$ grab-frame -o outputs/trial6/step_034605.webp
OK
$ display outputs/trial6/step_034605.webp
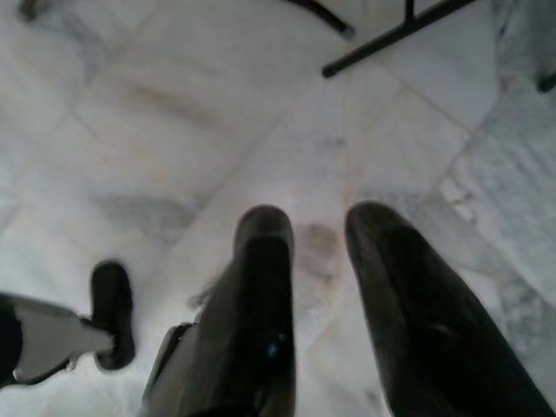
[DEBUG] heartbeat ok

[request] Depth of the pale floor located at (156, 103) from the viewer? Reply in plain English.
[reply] About 0.658 m from the camera.
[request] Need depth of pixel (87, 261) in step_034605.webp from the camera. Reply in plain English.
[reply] I'd estimate 0.644 m.
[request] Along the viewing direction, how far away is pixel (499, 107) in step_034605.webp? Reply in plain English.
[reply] Maybe 0.675 m.
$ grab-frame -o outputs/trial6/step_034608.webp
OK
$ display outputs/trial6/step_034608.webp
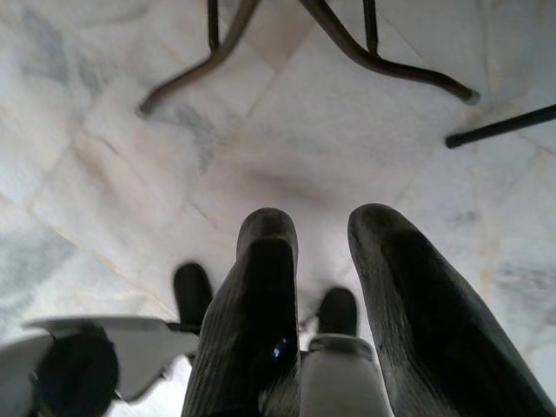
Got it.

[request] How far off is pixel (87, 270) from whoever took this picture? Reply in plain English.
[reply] Around 0.681 m.
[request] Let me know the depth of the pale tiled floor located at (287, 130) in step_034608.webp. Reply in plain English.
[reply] Looks like 0.658 m.
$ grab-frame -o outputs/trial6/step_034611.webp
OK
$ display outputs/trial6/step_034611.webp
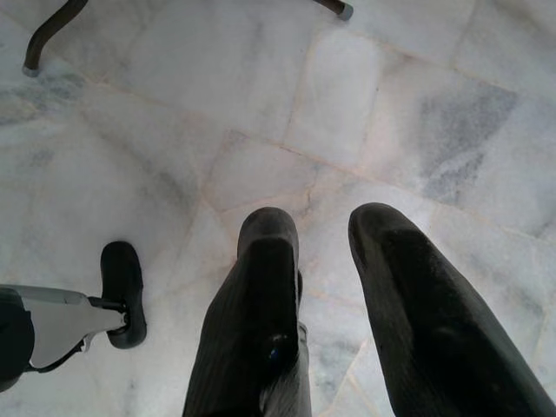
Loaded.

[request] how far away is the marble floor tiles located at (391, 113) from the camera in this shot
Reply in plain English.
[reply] The camera is 0.667 m from the marble floor tiles located at (391, 113).
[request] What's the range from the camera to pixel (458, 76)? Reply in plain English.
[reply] It's 0.668 m away.
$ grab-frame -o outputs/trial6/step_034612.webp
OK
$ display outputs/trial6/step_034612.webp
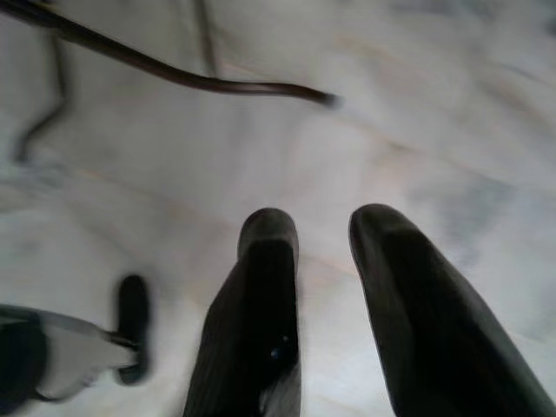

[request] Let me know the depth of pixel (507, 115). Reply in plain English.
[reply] Around 0.721 m.
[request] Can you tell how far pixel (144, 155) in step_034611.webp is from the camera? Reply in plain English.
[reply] 0.671 m.
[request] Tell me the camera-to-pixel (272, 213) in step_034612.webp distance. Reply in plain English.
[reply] Close to 0.094 m.
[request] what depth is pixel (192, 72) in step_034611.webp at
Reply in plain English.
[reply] Somewhere near 0.677 m.
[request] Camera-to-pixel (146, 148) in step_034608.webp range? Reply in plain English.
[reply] Depth: 0.685 m.
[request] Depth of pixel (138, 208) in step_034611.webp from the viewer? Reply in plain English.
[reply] It's 0.666 m away.
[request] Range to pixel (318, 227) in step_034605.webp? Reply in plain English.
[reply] Pixel (318, 227) in step_034605.webp sits about 0.654 m away.
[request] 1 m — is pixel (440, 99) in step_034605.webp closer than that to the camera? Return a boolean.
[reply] true
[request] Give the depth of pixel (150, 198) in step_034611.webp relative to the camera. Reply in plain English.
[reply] Pixel (150, 198) in step_034611.webp sits about 0.667 m away.
